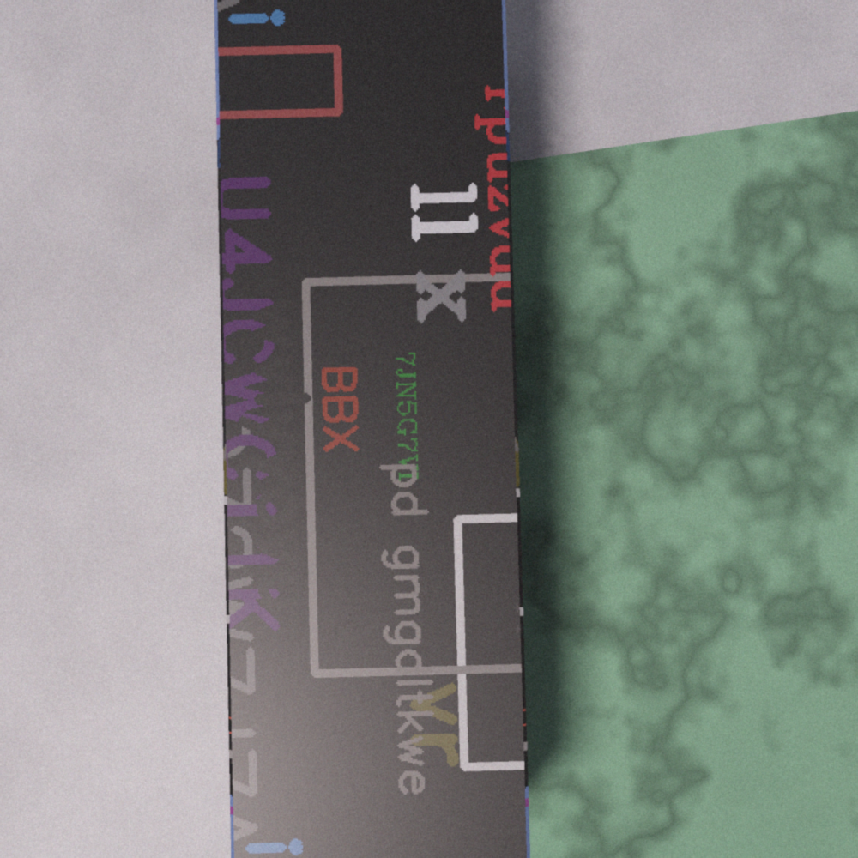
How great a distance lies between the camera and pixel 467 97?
352mm

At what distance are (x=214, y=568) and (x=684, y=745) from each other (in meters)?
0.132

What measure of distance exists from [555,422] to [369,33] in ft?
0.392

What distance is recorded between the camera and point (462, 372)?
349 mm

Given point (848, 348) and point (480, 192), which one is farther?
point (848, 348)

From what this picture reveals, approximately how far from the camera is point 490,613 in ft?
1.135

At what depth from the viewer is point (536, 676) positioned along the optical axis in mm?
417

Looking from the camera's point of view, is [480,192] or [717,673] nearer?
[480,192]

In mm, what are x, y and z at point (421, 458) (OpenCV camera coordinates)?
(-2, 7, 348)

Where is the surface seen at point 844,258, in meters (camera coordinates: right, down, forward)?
(0.111, -0.045, 0.423)

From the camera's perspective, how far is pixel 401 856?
343 mm

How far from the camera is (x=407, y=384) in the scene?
348 mm

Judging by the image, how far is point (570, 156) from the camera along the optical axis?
1.391 feet

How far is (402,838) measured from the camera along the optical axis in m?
0.344

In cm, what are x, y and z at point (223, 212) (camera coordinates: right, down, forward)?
(-4.5, -4.8, 35.0)

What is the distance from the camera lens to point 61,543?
41.9 cm

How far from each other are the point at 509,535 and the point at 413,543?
0.069 ft

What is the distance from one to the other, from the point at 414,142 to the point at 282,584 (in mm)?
102

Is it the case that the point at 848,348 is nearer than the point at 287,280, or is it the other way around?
the point at 287,280

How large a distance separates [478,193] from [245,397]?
2.69 inches

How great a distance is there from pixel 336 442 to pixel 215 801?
0.400 feet
